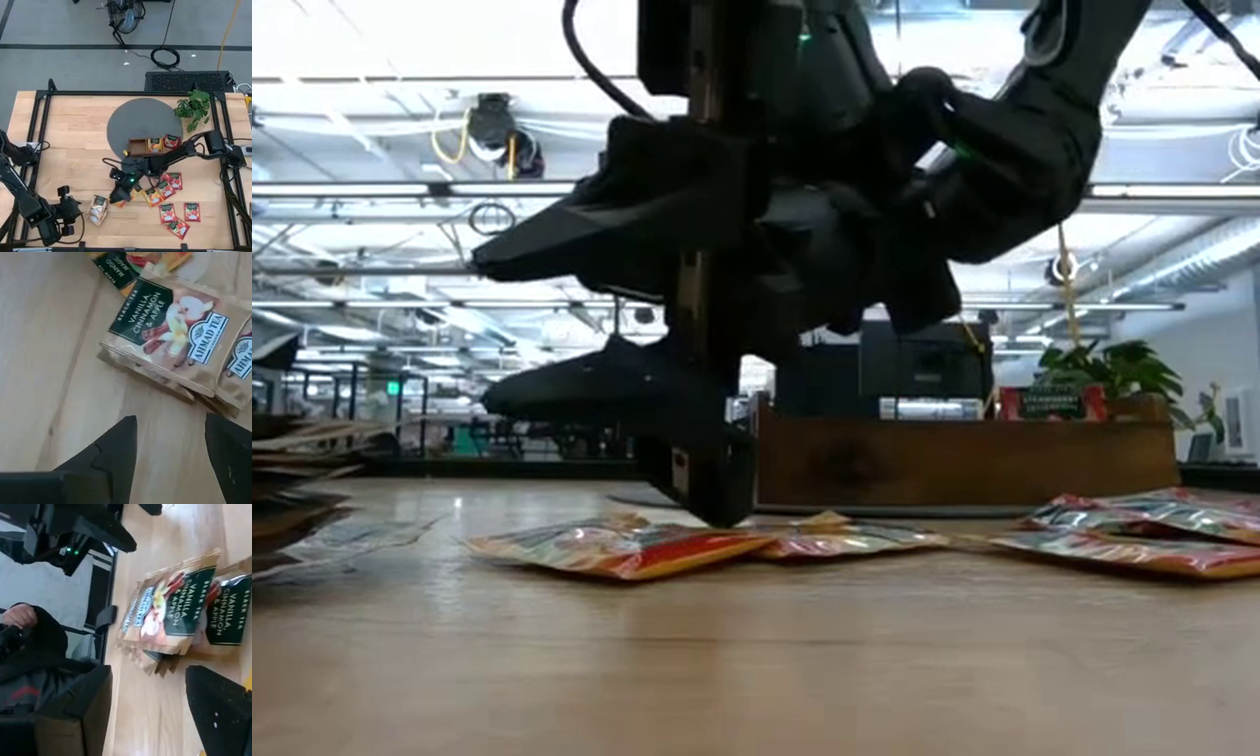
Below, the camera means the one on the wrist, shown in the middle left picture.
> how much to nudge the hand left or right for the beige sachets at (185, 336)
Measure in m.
Taken left-right from the claw, the beige sachets at (185, 336) is located 0.011 m to the right.
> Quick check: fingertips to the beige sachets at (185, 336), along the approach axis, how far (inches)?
The forward offset of the beige sachets at (185, 336) from the gripper's fingertips along the gripper's axis is 1.5 in.
